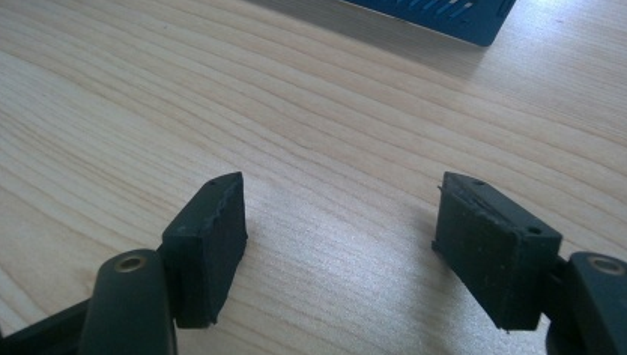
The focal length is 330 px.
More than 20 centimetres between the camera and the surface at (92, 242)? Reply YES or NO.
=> NO
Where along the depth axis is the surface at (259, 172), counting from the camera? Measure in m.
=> The camera is 0.121 metres from the surface at (259, 172).
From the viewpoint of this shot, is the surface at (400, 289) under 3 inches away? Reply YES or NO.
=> NO
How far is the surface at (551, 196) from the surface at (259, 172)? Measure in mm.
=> That's roughly 105 millimetres.
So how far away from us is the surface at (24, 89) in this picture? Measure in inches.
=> The depth is 5.6 inches.
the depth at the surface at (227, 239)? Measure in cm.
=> The surface at (227, 239) sits about 7.7 centimetres away.
